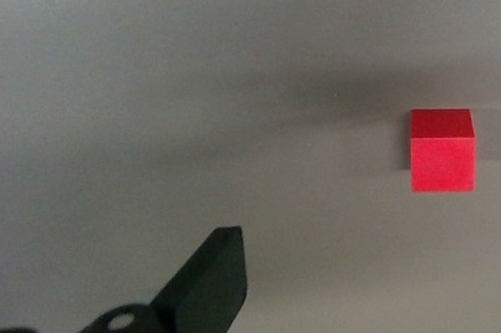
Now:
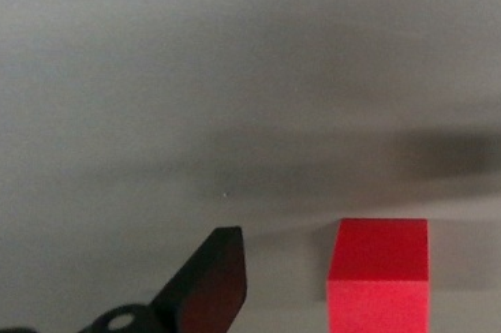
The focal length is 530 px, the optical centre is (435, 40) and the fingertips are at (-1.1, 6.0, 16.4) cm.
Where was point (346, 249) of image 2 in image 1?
[417, 126]
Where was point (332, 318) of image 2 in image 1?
[414, 166]
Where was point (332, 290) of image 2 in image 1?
[414, 144]
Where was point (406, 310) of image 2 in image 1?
[460, 160]
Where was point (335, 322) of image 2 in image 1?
[415, 169]
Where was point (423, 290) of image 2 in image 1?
[472, 145]
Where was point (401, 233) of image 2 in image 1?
[452, 116]
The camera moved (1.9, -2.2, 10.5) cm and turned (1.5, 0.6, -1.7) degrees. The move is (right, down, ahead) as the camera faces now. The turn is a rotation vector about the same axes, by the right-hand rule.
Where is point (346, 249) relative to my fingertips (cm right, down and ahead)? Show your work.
Same point in image 1: (417, 126)
Lens distortion: small
With the camera's turn undone = (417, 126) rotated by (-1.5, -0.6, 1.7) degrees = (409, 140)
Shift in y = 140 − 249 = -109 px
Pixels from centre = 140 − 40 = 100 px
Depth = (focal length × move down − pixels from centre × move ahead) / shift = (530 × (-2.2) − 100 × 10.5) / (-109) = (-1166 − 1050) / (-109) = -2216 / (-109) = 20.3 cm
Right of the camera = (x − centre x) × depth / focal length = (346 − 435) × 20.3 / 530 = -3.4 cm
Down from the camera = (y − centre y) × depth / focal length = (249 − 40) × 20.3 / 530 = 8.0 cm
From the fingertips = (right, down, depth) − fingertips = (-3.4, 8.0, 20.3) − (-1.1, 6.0, 16.4) = (-2.3, 2.0, 3.9) cm
Would closing now pinch that exact spot? no
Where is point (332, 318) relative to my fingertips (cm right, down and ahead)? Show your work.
Same point in image 1: (414, 166)
Lens distortion: small
With the camera's turn undone = (414, 166) rotated by (-1.5, -0.6, 1.7) degrees = (404, 180)
Shift in y = 180 − 318 = -138 px
Pixels from centre = 180 − 40 = 140 px
Depth = (focal length × move down − pixels from centre × move ahead) / shift = (530 × (-2.2) − 140 × 10.5) / (-138) = (-1166 − 1470) / (-138) = -2636 / (-138) = 19.1 cm
Right of the camera = (x − centre x) × depth / focal length = (332 − 435) × 19.1 / 530 = -3.7 cm
Down from the camera = (y − centre y) × depth / focal length = (318 − 40) × 19.1 / 530 = 10.0 cm
From the fingertips = (right, down, depth) − fingertips = (-3.7, 10.0, 19.1) − (-1.1, 6.0, 16.4) = (-2.6, 4.0, 2.7) cm
Would closing now pinch that exact spot? no
